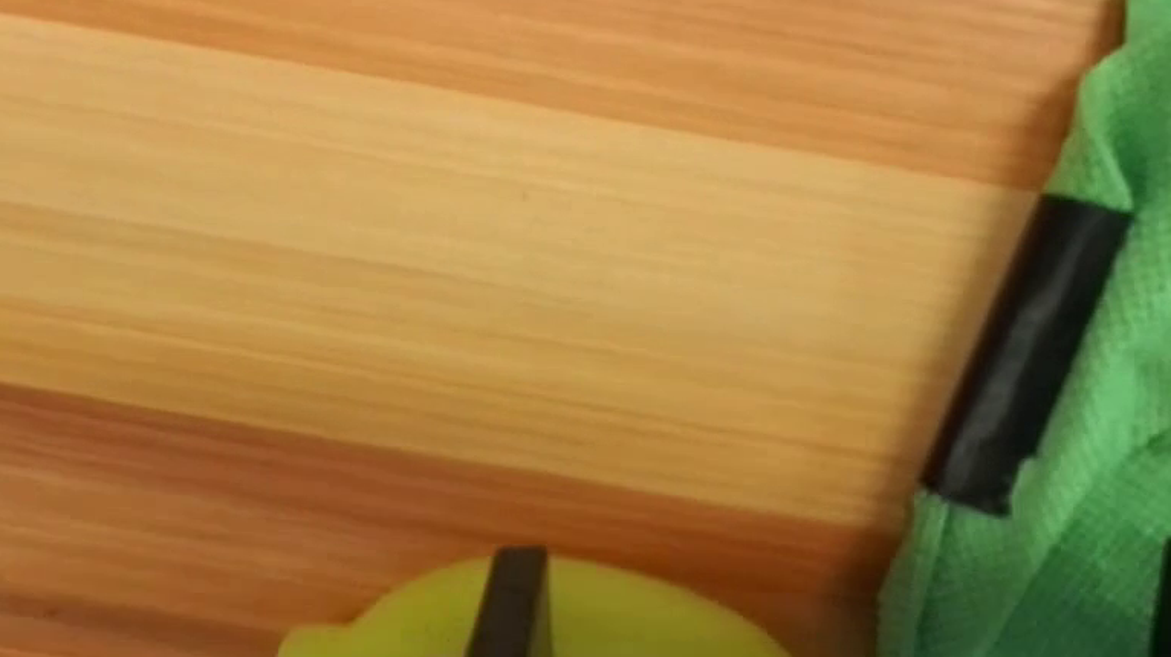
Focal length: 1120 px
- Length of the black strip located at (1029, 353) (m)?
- 0.052 m.
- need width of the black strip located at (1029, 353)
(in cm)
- 1.5 cm.
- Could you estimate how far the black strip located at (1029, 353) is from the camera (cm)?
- 18.0 cm.
